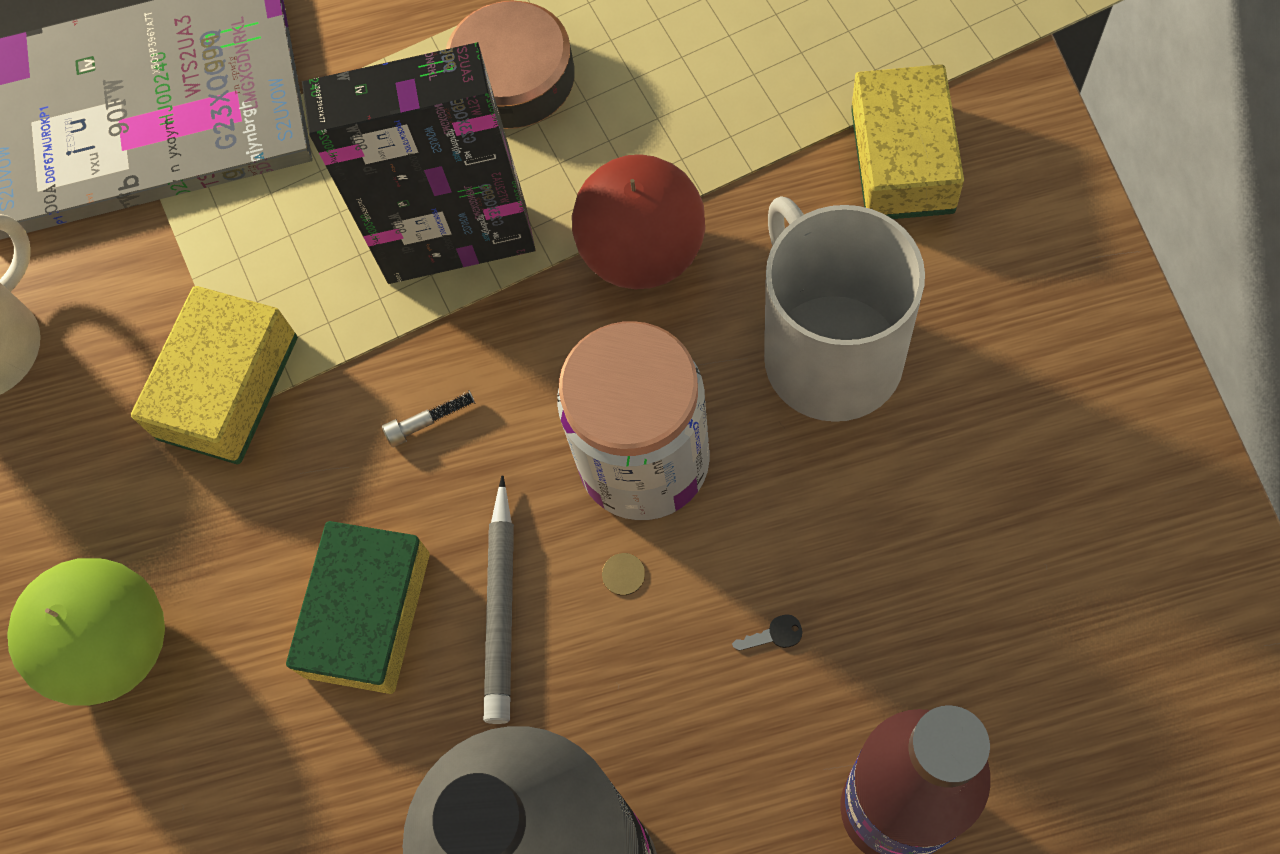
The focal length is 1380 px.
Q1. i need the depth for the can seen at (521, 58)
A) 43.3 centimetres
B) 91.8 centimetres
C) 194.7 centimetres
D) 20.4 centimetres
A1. B

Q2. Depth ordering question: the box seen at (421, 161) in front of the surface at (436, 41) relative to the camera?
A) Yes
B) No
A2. A

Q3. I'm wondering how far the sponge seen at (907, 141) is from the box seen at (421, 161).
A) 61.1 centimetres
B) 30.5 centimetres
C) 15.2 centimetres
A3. B

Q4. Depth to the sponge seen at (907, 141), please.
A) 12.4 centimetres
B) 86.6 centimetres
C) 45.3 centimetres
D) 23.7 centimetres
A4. B

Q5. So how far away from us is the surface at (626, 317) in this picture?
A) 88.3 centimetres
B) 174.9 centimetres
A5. A

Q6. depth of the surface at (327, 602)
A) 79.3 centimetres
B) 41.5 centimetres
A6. A

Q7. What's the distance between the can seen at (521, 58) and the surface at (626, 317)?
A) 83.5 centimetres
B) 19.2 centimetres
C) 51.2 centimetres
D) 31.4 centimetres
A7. B

